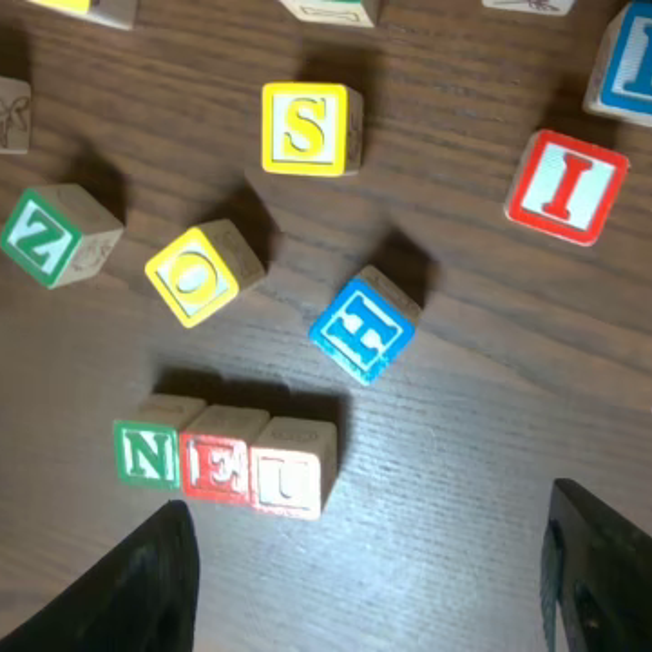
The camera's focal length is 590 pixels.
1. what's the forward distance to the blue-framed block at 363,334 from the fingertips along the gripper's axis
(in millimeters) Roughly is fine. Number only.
123
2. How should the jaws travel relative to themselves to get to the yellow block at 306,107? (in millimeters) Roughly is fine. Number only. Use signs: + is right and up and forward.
(-17, +55, +139)
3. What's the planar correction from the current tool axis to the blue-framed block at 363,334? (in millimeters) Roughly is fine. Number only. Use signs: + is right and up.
(+2, -22)
